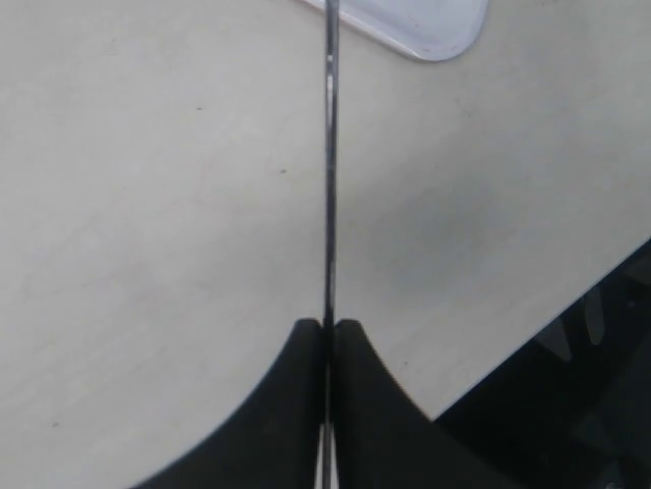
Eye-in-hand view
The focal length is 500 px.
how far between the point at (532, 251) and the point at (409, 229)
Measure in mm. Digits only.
77
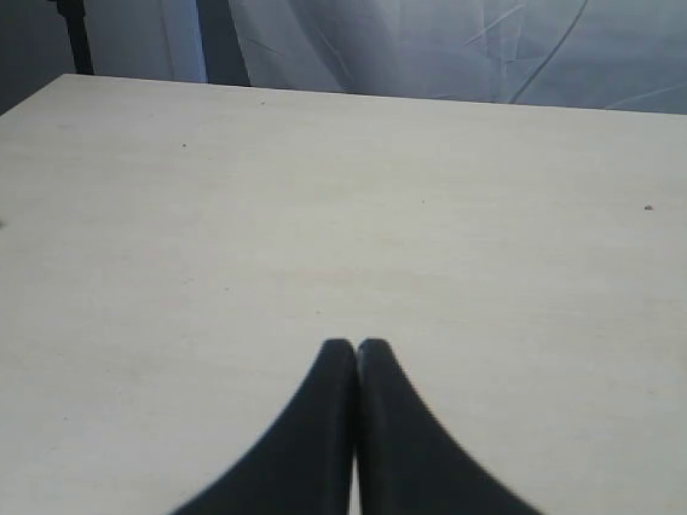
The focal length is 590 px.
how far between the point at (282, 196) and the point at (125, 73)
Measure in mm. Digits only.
682
